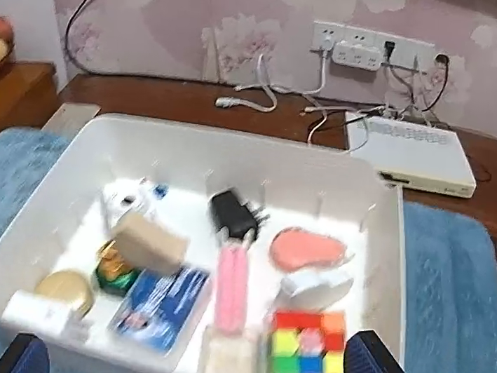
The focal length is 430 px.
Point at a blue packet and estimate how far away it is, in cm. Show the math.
Location: (160, 301)
Edge pixels: (131, 287), (198, 321)
Span in pixels = √((198 − 131)² + (321 − 287)²) = 75 px
Physical span ≈ 6.1 cm
Distance = focal length × physical span ÷ span in pixels = 430 × 6.1 ÷ 75 = 35.0 cm
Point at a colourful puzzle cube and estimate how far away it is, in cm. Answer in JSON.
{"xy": [308, 353], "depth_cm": 28.4}
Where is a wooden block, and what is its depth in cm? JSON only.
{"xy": [153, 245], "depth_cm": 33.0}
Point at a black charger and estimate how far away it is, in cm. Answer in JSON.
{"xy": [234, 213], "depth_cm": 41.6}
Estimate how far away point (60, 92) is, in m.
1.212
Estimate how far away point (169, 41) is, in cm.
114.5
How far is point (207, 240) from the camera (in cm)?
42.4
